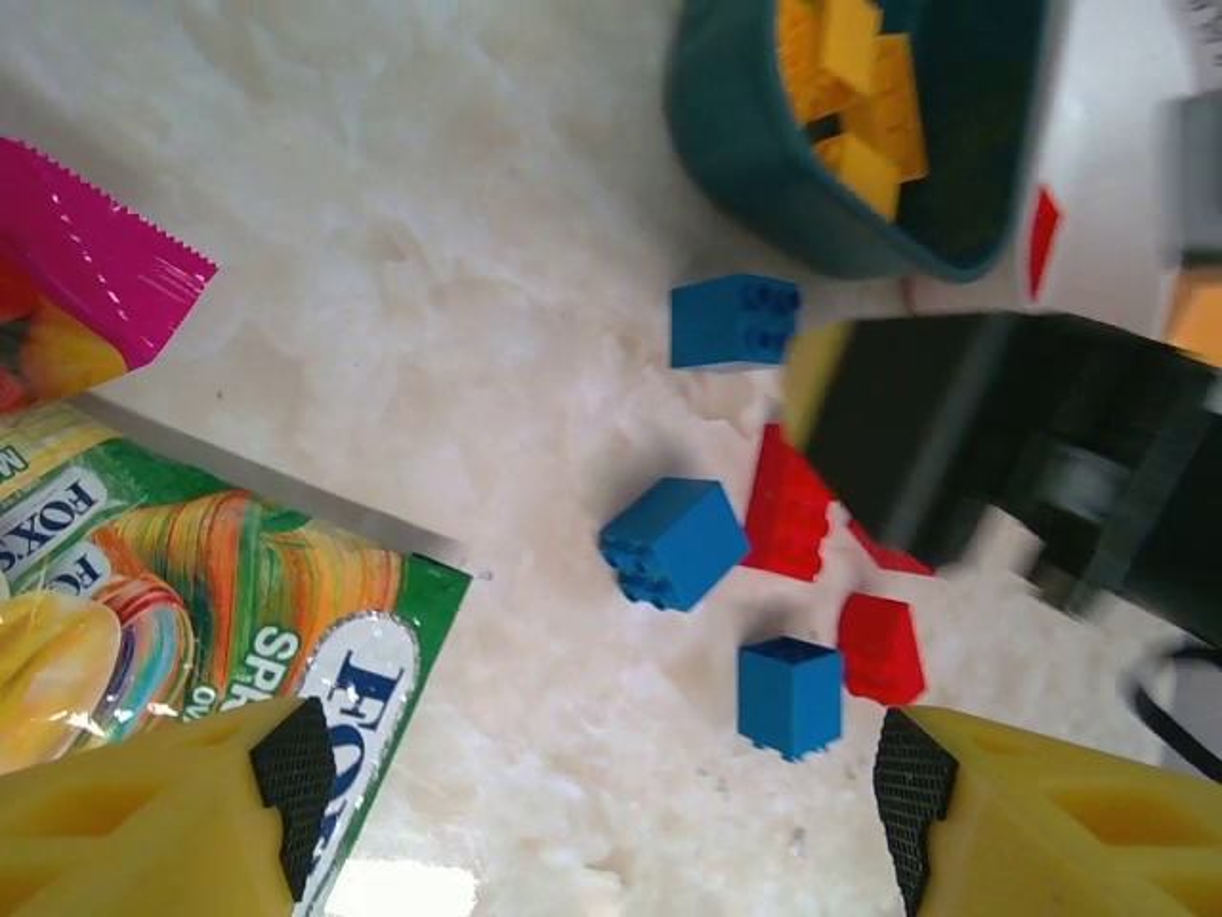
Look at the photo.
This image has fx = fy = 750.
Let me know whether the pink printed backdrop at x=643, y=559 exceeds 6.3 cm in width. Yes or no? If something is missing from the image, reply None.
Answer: None
